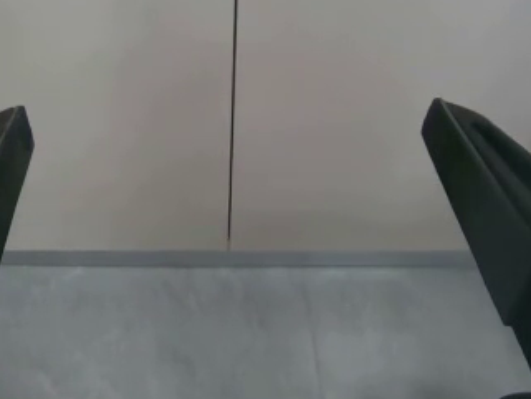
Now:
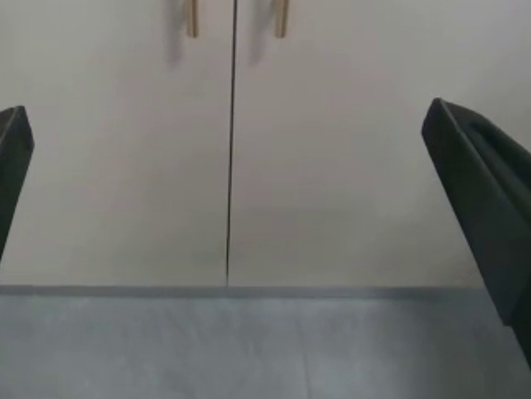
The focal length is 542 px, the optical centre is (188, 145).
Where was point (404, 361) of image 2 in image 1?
[418, 333]
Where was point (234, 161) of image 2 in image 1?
[236, 103]
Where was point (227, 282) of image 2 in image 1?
[229, 247]
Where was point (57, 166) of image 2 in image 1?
[43, 109]
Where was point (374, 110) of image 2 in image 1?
[391, 40]
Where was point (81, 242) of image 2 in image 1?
[72, 200]
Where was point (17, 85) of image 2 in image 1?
out of view
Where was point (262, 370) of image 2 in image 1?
[266, 342]
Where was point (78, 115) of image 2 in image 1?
[66, 47]
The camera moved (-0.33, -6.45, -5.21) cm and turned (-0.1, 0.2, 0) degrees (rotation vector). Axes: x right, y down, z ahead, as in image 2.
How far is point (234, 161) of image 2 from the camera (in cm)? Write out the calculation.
Match in image 1: (236, 103)
Lens distortion: small
With the camera's turn undone = (236, 103) rotated by (0.1, -0.2, 0) degrees = (234, 102)
Parallax in y = 102 - 161 = -59 px
Pixels from centre = 102 - 145 = -43 px
Depth = (focal length * move down - pixels from centre * move ahead) / parallax = (542 * (-6.45) - (-43) * (-5.21)) / (-59) = (-3495.9 - 224.03) / (-59) = -3719.93 / (-59) = 63.0 cm
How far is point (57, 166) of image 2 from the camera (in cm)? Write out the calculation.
Match in image 1: (43, 109)
Lens distortion: small
With the camera's turn undone = (43, 109) rotated by (0.1, -0.2, 0) degrees = (41, 108)
Parallax in y = 108 - 166 = -58 px
Pixels from centre = 108 - 145 = -37 px
Depth = (focal length * move down - pixels from centre * move ahead) / parallax = (542 * (-6.45) - (-37) * (-5.21)) / (-58) = (-3495.9 - 192.77) / (-58) = -3688.67 / (-58) = 63.6 cm
